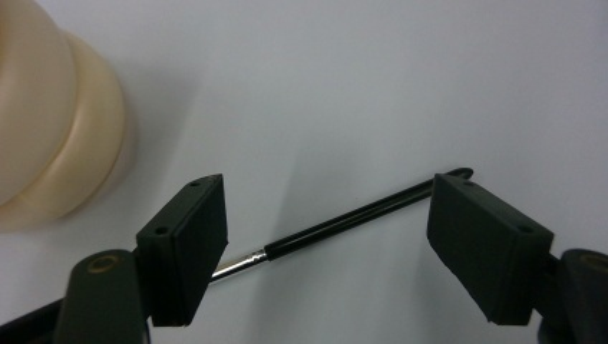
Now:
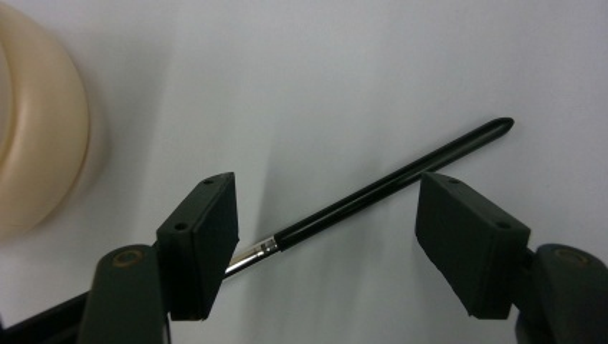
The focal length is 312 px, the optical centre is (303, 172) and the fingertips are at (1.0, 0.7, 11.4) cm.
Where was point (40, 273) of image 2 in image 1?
[58, 259]
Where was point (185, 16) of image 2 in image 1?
[217, 55]
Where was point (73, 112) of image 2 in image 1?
[113, 126]
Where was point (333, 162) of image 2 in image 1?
[323, 188]
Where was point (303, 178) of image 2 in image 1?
[296, 199]
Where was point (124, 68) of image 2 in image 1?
[159, 94]
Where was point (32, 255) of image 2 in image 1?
[53, 242]
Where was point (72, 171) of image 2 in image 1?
[102, 173]
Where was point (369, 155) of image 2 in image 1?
[352, 185]
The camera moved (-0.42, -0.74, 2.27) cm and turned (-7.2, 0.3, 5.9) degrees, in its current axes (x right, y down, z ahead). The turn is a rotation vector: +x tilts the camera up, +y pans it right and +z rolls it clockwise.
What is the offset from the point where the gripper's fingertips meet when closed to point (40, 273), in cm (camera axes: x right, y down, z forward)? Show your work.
Match in image 1: (58, 259)
Lens distortion: small
Without the rotation = (58, 259) rotated by (7.2, -0.3, -5.9) degrees = (71, 242)
Disparity in x = 71 − 40 = 31 px
Pixels from centre = 71 − 303 = -232 px
Depth = (focal length × move right − pixels from centre × move ahead) ÷ disparity = (312 × (-0.42) − (-232) × 2.27) ÷ 31 = (-131.04 − (-526.64)) ÷ 31 = 395.6 ÷ 31 = 12.8 cm
Right of the camera = (x − centre x) × depth ÷ focal length = (40 − 303) × 12.8 ÷ 312 = -10.8 cm
Down from the camera = (y − centre y) × depth ÷ focal length = (273 − 172) × 12.8 ÷ 312 = 4.1 cm
Offset = (right, down, depth) − fingertips = (-10.8, 4.1, 12.8) − (1.0, 0.7, 11.4) = (-11.8, 3.4, 1.4) cm
Between the fingers? no
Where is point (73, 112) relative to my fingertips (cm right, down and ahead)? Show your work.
Match in image 1: (113, 126)
Lens distortion: small
Without the rotation = (113, 126) rotated by (7.2, -0.3, -5.9) degrees = (100, 105)
Disparity in x = 100 − 73 = 27 px
Pixels from centre = 100 − 303 = -203 px
Depth = (focal length × move right − pixels from centre × move ahead) ÷ disparity = (312 × (-0.42) − (-203) × 2.27) ÷ 27 = (-131.04 − (-460.81)) ÷ 27 = 329.77 ÷ 27 = 12.2 cm
Right of the camera = (x − centre x) × depth ÷ focal length = (73 − 303) × 12.2 ÷ 312 = -9.0 cm
Down from the camera = (y − centre y) × depth ÷ focal length = (112 − 172) × 12.2 ÷ 312 = -2.3 cm
Offset = (right, down, depth) − fingertips = (-9.0, -2.3, 12.2) − (1.0, 0.7, 11.4) = (-10.0, -3.0, 0.8) cm
Between the fingers? no
